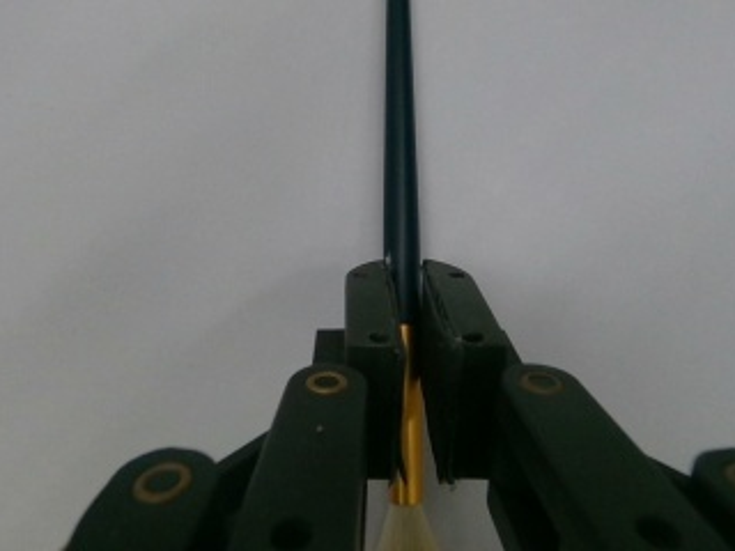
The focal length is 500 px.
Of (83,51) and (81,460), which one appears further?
(83,51)

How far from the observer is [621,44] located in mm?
124

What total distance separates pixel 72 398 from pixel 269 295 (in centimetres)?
5.2

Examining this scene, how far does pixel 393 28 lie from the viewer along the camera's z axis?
0.125 metres

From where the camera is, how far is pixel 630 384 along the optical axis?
10.9 centimetres

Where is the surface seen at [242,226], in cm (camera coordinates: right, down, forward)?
(-3.0, -1.2, 12.0)

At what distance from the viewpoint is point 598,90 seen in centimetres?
12.2

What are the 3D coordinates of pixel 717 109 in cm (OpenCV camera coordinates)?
(8.3, -4.0, 12.0)

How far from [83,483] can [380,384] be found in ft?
0.266

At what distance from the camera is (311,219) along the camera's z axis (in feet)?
0.392

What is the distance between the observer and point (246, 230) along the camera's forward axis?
0.120 metres

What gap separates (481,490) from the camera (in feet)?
0.308

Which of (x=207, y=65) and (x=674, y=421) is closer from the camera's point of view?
(x=674, y=421)

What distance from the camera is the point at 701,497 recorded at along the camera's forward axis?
2.22 inches

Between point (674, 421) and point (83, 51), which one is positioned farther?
point (83, 51)

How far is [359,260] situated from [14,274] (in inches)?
3.38

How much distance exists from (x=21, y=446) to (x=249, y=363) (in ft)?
0.185
